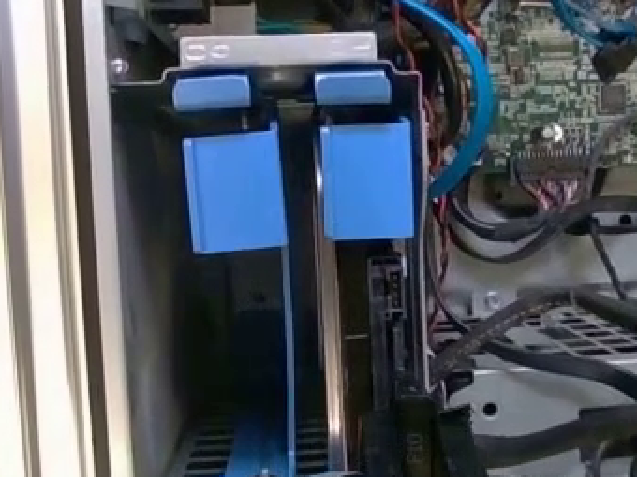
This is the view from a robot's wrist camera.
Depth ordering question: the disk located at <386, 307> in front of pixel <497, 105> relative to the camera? Yes
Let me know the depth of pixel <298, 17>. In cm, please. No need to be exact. 29 centimetres
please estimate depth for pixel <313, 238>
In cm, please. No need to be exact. 18 centimetres
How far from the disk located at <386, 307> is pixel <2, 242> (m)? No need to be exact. 0.20 metres
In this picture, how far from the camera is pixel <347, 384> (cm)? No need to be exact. 18 centimetres
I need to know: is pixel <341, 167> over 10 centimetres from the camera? Yes
